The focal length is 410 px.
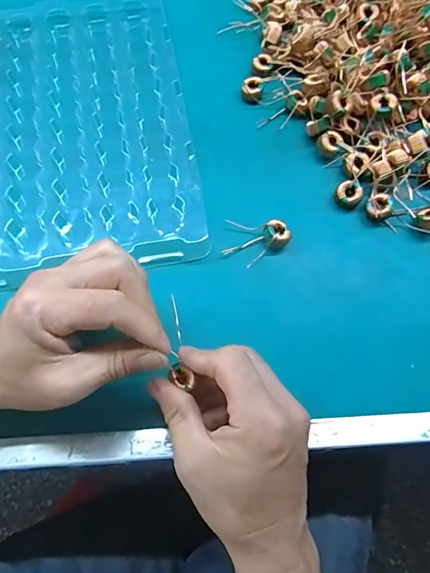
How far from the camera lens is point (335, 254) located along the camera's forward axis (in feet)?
1.14

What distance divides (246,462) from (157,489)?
0.32 m

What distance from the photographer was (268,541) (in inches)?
8.83

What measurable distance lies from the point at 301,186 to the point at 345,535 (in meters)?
0.30

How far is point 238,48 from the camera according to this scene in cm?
40.2

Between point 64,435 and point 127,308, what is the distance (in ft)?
0.39

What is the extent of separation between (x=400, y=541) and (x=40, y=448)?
0.92 meters

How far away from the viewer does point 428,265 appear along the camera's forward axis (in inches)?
13.56

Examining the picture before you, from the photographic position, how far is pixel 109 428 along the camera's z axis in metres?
0.28

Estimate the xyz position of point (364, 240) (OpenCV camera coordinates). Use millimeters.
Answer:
(125, -38, 350)

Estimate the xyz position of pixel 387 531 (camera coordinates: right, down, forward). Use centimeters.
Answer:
(37.2, 53.0, 91.1)

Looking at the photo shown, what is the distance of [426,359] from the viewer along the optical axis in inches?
12.48

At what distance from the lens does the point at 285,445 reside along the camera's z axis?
219 millimetres

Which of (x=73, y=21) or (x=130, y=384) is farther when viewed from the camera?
(x=73, y=21)

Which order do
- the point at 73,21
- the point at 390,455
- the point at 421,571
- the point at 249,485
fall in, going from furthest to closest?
1. the point at 390,455
2. the point at 421,571
3. the point at 73,21
4. the point at 249,485

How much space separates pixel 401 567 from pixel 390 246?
0.85 meters

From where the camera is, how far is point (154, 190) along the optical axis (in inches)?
13.53

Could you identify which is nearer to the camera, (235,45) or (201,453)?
(201,453)

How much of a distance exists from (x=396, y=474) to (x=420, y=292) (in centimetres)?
82.5

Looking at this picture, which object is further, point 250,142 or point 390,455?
point 390,455

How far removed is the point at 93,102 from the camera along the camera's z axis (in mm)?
375

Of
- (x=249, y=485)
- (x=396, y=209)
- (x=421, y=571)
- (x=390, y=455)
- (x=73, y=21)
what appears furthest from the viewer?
(x=390, y=455)

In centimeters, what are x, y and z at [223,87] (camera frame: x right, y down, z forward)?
(0.8, -19.0, 38.9)
